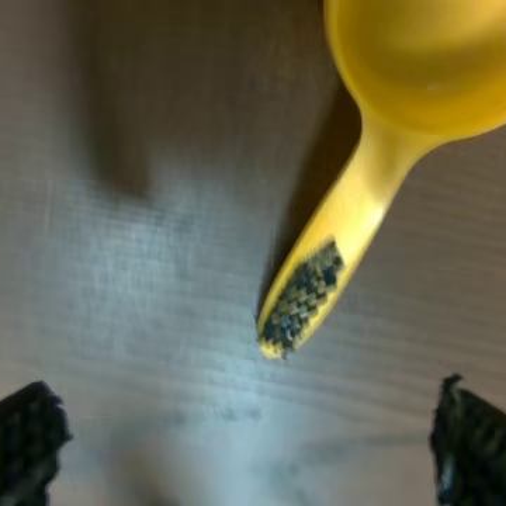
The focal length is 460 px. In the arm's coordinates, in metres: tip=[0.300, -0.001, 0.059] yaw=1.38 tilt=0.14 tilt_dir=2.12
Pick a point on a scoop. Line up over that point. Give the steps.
Scoop: at (449, 63)
Where the gripper would land: (227, 278)
Gap right in the picture ≈ 0.064 m
Gap up in the picture ≈ 0.070 m
Picture right, in the arm's axes = (cos(yaw), sin(yaw)) = (cos(1.38), sin(1.38)) = (0.190, 0.982)
Picture up, in the arm's axes = (-sin(yaw), cos(yaw)) = (-0.982, 0.190)
Move = gap right × picture right + gap up × picture up = 0.064 × (0.190, 0.982) + 0.070 × (-0.982, 0.190) = (-0.057, 0.076) m
Target = tip + move = (0.300, -0.001) + (-0.057, 0.076) = (0.243, 0.075) m
Length of the move = √((-0.057)² + 0.076²) = 0.095 m
Lined up to begin with (within 0.02 m)? 0.095 ≥ 0.02, so no
